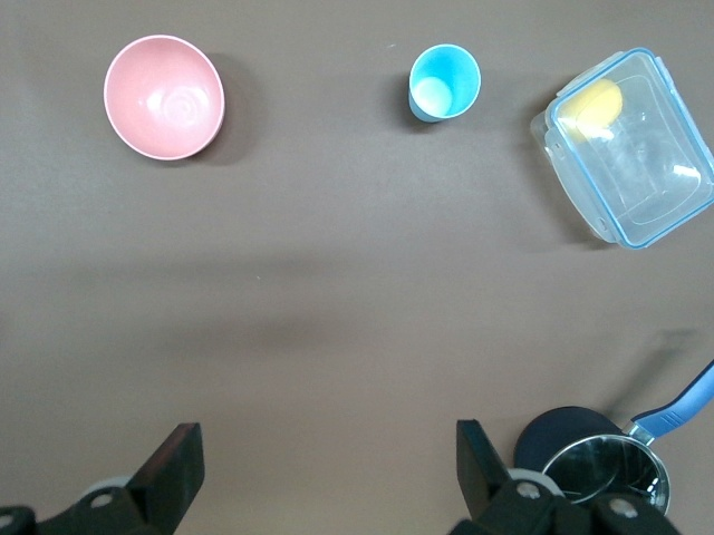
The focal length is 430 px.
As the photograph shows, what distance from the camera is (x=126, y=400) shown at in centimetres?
58.8

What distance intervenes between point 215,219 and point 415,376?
0.34 metres

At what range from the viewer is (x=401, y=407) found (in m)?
0.60

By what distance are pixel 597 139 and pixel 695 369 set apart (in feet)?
1.20

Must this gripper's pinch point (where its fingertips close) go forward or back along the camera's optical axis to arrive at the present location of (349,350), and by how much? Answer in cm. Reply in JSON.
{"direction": "forward", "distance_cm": 41.9}

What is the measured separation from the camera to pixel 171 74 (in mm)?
508

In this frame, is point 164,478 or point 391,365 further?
point 391,365

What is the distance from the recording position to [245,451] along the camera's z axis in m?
0.60

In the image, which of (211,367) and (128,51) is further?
(211,367)

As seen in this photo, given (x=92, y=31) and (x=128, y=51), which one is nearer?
(x=128, y=51)

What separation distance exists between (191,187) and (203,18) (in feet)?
0.67

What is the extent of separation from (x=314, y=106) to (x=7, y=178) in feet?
1.30

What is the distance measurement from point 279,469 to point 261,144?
0.45 m

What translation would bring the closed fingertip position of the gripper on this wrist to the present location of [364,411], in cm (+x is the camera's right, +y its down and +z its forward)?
(1.7, 13.8, 43.4)

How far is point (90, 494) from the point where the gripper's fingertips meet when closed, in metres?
0.08

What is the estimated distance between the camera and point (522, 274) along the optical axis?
1.873 feet

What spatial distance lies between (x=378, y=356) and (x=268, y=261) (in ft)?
0.64

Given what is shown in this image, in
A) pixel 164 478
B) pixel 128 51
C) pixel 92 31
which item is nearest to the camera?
pixel 164 478

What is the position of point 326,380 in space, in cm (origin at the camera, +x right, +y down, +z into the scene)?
(-4.5, 15.2, 58.9)

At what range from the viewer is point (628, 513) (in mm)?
92

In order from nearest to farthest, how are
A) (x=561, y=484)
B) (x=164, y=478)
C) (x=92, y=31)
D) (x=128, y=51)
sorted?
(x=164, y=478), (x=128, y=51), (x=92, y=31), (x=561, y=484)

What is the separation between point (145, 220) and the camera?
0.55m

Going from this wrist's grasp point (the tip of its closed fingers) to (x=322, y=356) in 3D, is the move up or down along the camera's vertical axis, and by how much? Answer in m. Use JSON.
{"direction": "down", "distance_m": 0.058}

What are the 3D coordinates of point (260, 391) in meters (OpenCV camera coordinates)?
(-0.136, 0.168, 0.589)

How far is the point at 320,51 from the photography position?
52.3cm

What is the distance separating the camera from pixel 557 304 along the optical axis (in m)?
0.58

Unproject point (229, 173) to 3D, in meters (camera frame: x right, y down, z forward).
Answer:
(-0.164, -0.121, 0.543)
